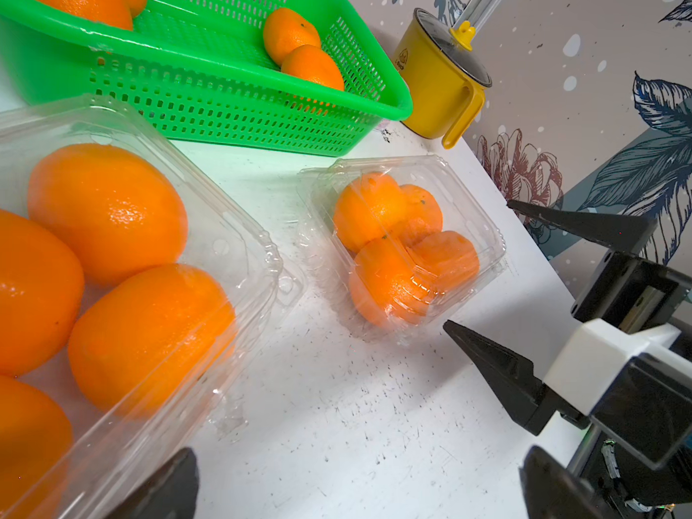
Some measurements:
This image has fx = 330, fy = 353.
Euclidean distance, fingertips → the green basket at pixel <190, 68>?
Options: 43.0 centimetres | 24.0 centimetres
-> 24.0 centimetres
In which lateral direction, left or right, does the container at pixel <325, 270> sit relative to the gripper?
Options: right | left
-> left
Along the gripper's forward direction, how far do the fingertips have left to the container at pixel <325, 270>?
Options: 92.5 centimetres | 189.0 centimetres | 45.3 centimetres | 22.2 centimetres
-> 22.2 centimetres
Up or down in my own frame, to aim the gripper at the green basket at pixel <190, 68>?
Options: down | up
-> up
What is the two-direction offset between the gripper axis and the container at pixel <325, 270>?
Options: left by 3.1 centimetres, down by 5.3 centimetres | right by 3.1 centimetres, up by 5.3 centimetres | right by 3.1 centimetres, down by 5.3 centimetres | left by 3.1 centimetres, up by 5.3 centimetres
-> left by 3.1 centimetres, down by 5.3 centimetres
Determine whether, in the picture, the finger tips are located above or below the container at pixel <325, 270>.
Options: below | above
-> below
